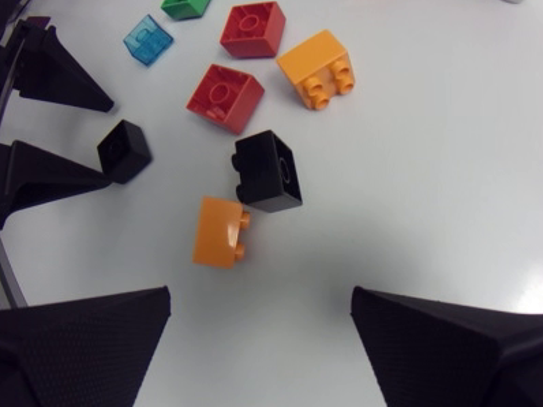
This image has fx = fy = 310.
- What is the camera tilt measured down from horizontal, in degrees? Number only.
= 67
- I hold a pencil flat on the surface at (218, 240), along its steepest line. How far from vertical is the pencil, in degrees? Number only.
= 59
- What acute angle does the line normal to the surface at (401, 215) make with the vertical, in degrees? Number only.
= 0
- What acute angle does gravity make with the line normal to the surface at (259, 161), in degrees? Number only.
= 0
